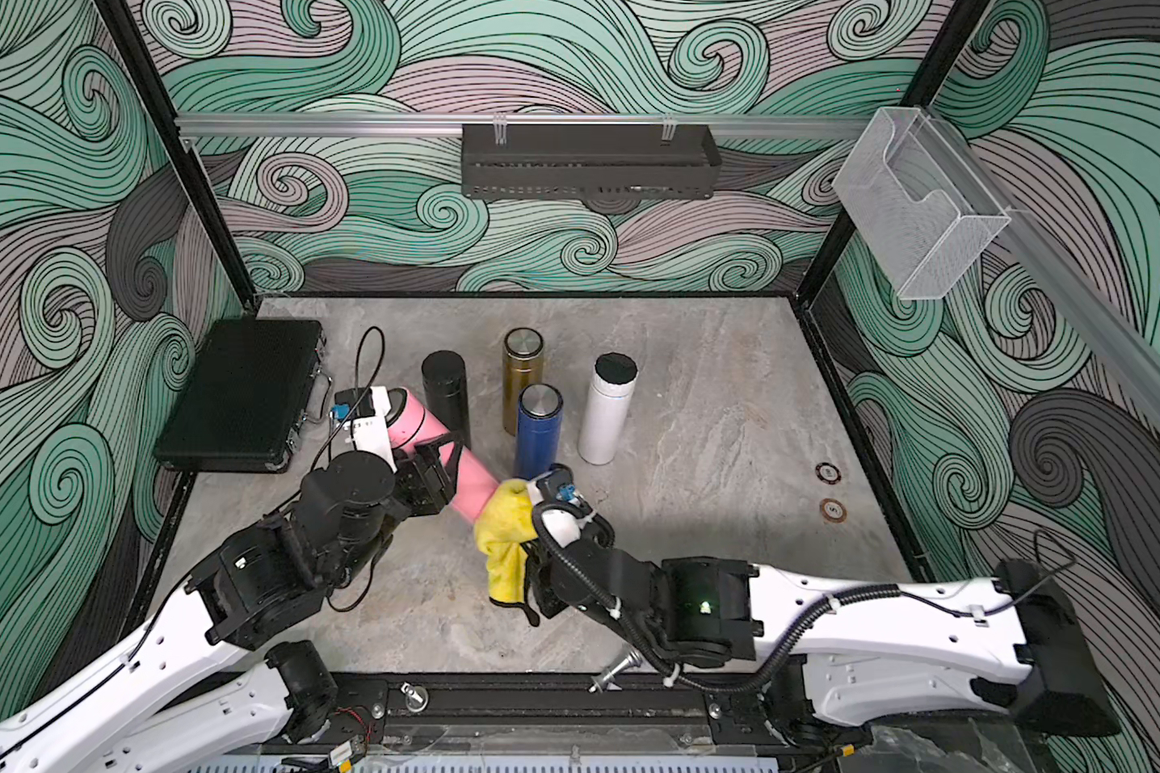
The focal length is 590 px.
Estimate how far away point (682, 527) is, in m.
0.928
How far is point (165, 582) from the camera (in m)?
0.864
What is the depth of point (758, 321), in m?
1.195
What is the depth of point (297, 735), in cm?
65.4
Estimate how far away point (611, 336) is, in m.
1.172
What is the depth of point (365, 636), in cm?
81.4
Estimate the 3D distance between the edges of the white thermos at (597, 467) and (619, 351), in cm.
23.3
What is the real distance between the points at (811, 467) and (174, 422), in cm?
106.4
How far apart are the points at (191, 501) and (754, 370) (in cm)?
101.8
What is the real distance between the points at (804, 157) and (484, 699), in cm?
100.7
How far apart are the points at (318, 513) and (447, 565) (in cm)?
47.1
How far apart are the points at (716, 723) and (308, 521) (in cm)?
60.6
